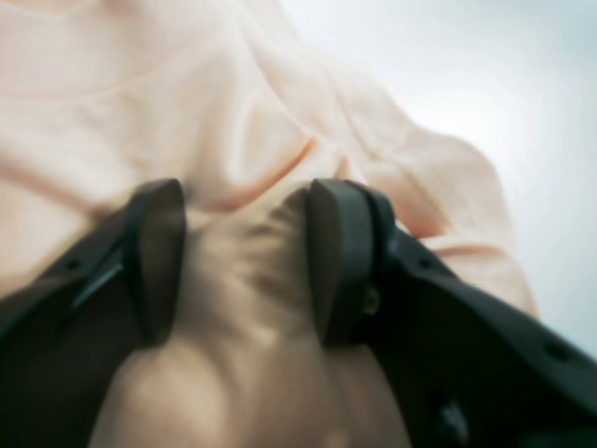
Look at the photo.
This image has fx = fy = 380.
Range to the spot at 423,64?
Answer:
The depth is 0.144 metres.
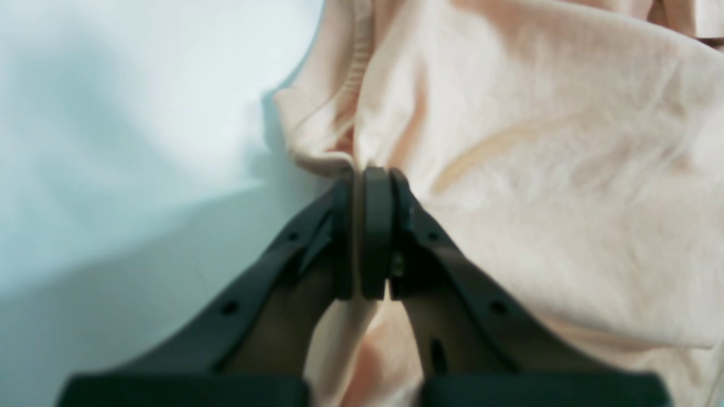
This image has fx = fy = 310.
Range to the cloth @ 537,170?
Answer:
The depth is 0.142 metres.
